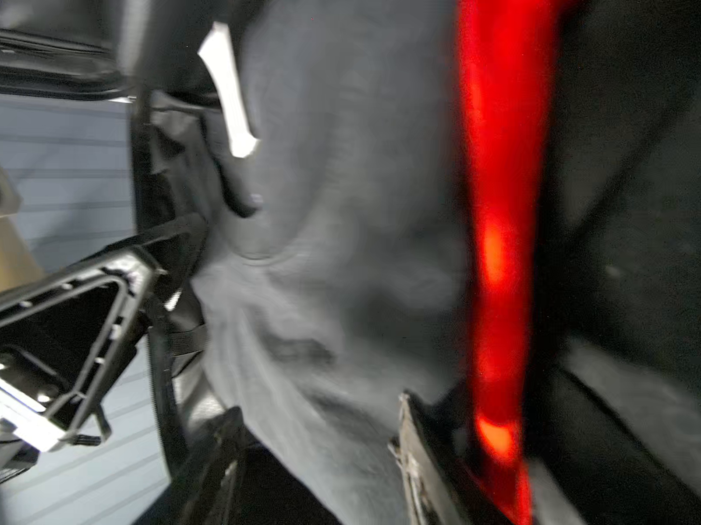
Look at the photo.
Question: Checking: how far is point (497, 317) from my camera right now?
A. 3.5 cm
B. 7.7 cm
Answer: B

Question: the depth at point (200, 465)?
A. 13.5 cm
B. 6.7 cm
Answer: B

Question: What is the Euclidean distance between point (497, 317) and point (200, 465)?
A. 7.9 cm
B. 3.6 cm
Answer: A

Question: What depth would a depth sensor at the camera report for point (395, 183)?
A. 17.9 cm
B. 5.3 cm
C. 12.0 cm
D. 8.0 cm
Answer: D

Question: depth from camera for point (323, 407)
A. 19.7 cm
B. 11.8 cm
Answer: B

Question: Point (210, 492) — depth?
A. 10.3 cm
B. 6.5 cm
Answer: B

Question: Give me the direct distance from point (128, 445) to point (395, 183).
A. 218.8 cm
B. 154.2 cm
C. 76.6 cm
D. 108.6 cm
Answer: C

